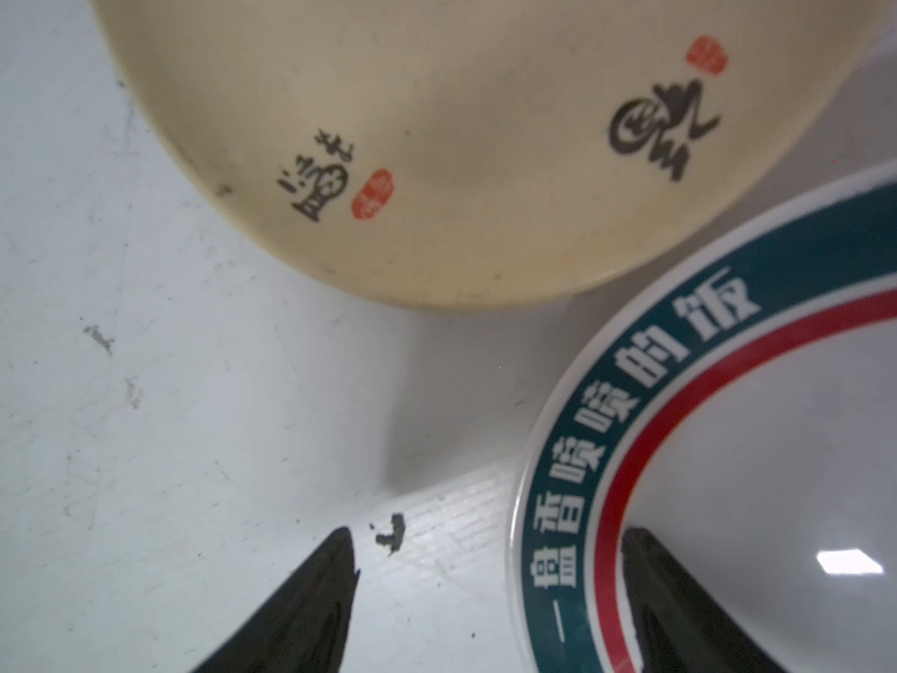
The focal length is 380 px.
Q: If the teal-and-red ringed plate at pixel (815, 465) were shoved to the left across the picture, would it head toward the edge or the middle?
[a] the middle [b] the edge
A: [a]
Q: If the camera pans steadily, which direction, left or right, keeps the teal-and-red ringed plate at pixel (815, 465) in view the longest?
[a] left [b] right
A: [b]
